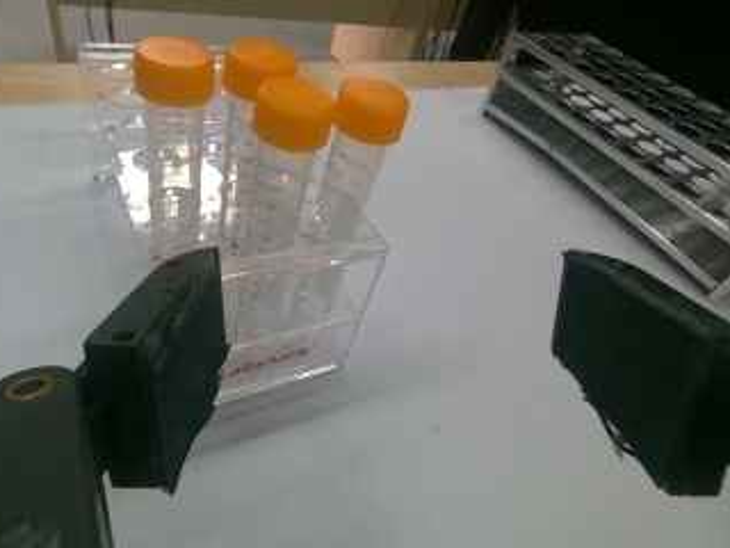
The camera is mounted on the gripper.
How wide is the orange cap at [174, 60], so I know how far to open the claw? Give it in m.
Answer:
That'd be about 0.020 metres.
How far away does the grey rack sit from the point where this was shot? Give it in m.
Answer:
Depth: 0.355 metres.
